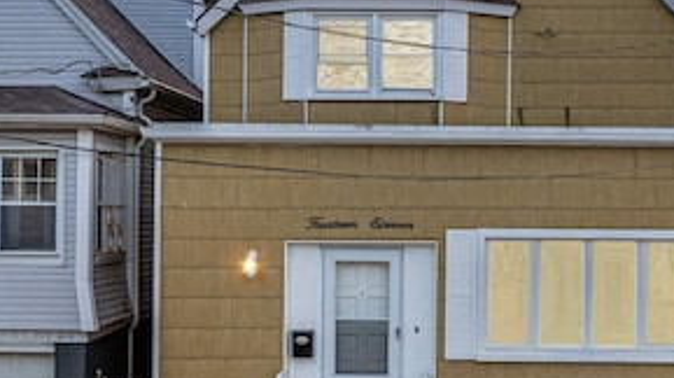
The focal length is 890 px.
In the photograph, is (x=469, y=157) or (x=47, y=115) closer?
(x=469, y=157)

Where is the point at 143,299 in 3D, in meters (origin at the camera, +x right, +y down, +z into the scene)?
(-2.84, 1.65, 13.95)

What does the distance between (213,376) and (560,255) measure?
3925 mm

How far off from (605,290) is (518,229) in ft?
3.70

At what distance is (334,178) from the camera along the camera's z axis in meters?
9.67

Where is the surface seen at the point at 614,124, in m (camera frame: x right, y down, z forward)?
(3.76, -0.87, 11.72)

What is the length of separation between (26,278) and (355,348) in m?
4.65

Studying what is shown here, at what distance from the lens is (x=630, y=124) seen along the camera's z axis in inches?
460

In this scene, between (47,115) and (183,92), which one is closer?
(47,115)

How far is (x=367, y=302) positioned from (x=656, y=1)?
19.0ft

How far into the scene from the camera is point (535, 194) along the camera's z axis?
9.36m

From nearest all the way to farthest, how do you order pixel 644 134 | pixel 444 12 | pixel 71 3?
pixel 644 134, pixel 444 12, pixel 71 3

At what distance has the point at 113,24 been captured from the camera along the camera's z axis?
47.2 feet

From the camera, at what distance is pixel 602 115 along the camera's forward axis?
1174 cm

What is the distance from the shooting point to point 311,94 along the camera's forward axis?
11.2 meters

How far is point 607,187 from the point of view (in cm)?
922

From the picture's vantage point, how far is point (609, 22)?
38.5 ft

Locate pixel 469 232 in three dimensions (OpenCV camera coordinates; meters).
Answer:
(1.42, 0.46, 9.44)

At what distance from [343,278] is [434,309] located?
3.45 feet

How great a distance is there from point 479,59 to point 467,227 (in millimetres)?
2720

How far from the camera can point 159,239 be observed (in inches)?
389

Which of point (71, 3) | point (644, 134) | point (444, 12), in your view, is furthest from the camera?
point (71, 3)

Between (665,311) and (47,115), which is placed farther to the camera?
(47,115)
